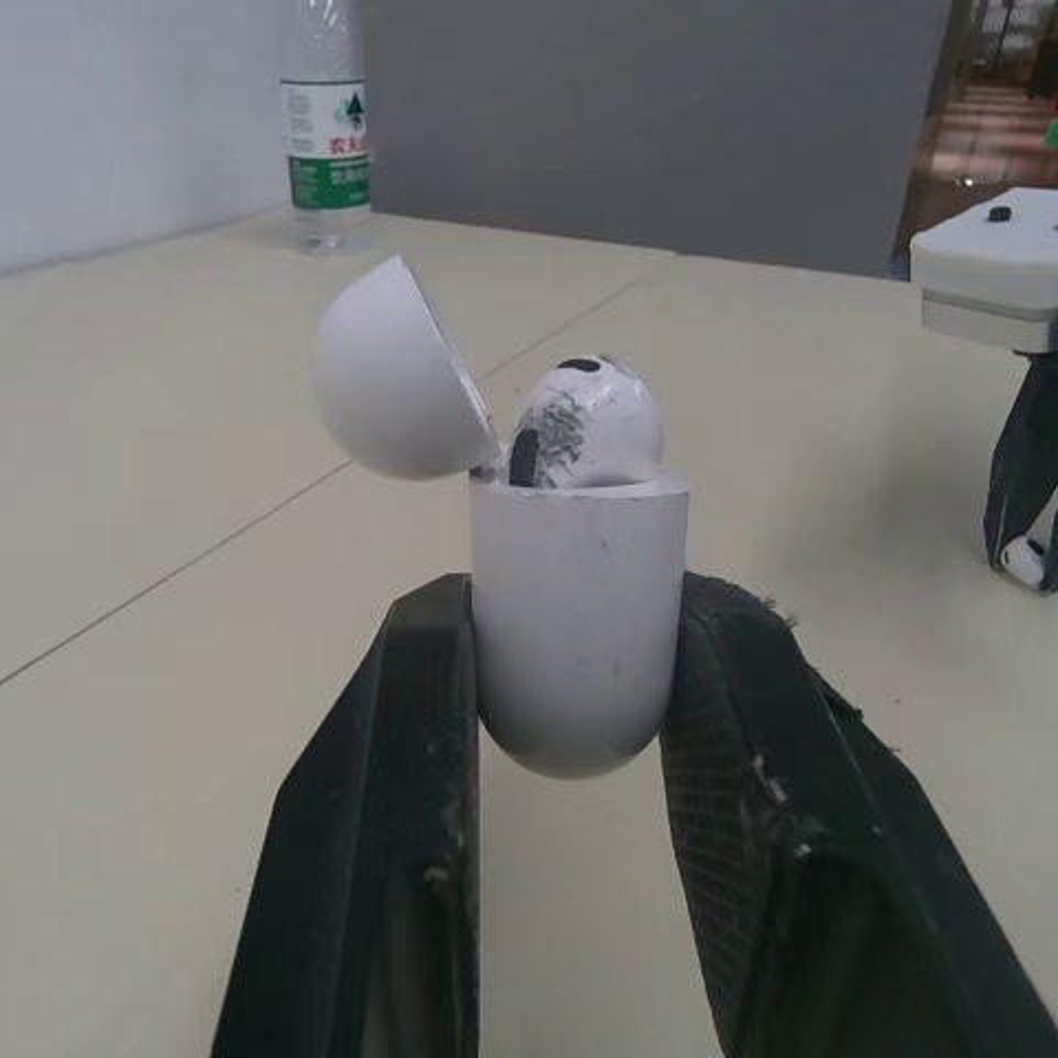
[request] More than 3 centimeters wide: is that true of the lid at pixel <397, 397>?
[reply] No
